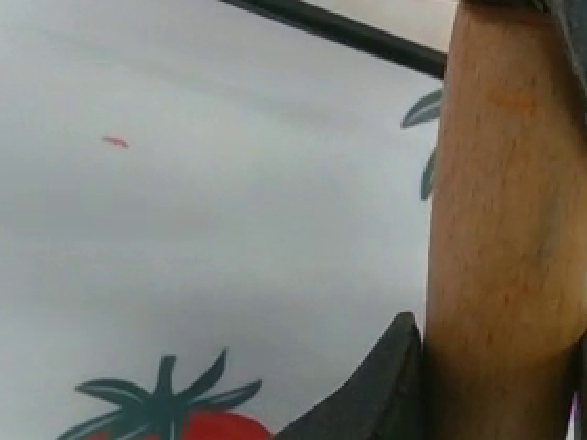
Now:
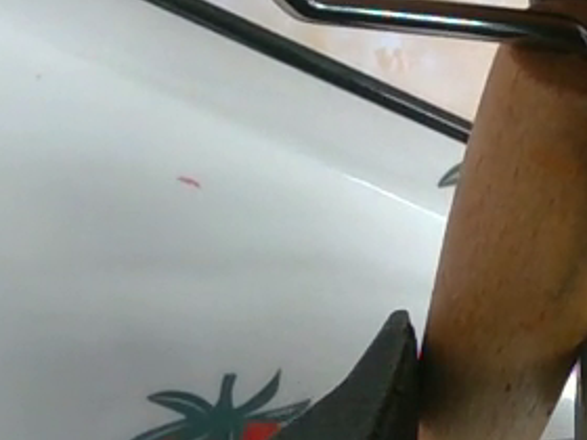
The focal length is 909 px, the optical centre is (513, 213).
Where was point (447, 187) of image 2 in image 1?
[411, 131]
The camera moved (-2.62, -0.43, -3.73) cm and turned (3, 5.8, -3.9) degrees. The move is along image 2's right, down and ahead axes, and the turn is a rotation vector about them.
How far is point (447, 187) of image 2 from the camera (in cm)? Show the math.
Match in image 1: (411, 131)
Lens distortion: small
Corrected for the turn = (411, 131) rotated by (-3, -5.8, 3.9) degrees = (321, 168)
Disparity in x = 321 − 447 = -126 px
Pixels from centre = 321 − 513 = -192 px
Depth = (focal length × move right − pixels from centre × move ahead) / disparity = (909 × (-2.62) − (-192) × (-3.73)) / (-126) = (-2381.58 − 716.16) / (-126) = -3097.74 / (-126) = 24.6 cm
